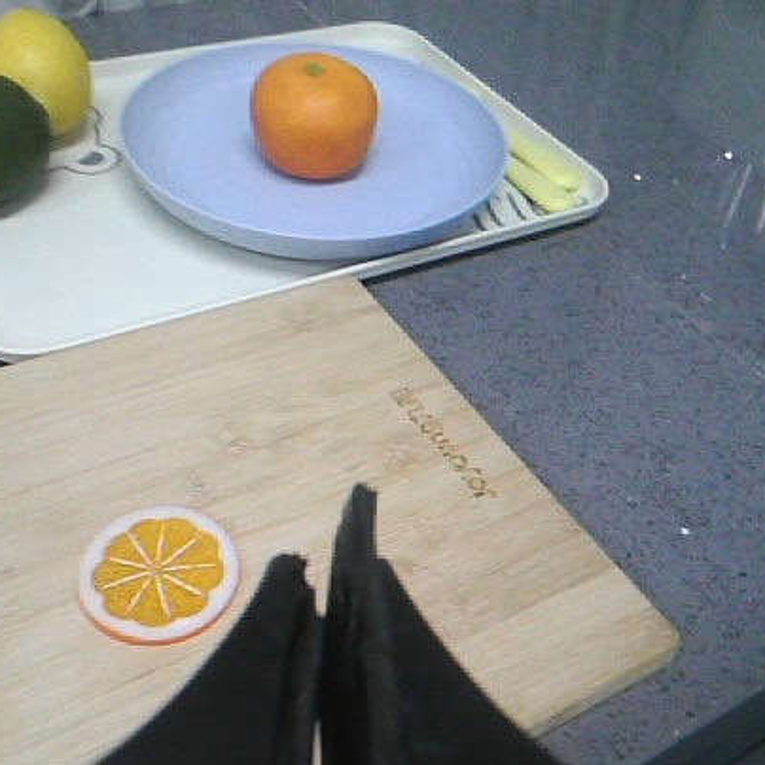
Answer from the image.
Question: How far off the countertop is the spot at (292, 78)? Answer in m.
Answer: 0.059

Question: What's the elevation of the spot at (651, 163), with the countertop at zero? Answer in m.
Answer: 0.000

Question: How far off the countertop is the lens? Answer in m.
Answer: 0.292

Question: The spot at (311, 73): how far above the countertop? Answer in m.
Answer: 0.061

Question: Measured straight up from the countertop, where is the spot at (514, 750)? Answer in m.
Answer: 0.220

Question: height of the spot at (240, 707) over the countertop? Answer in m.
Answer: 0.216

